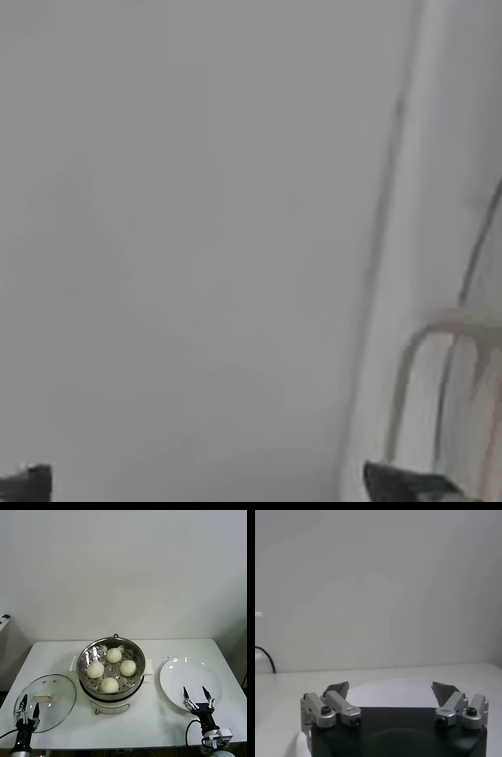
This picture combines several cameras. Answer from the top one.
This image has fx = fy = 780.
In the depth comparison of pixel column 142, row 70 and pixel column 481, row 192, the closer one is pixel column 481, row 192.
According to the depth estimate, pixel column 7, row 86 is 646 mm from the camera.
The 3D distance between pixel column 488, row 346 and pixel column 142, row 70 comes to 450 mm.
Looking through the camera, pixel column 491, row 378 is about 273 mm away.
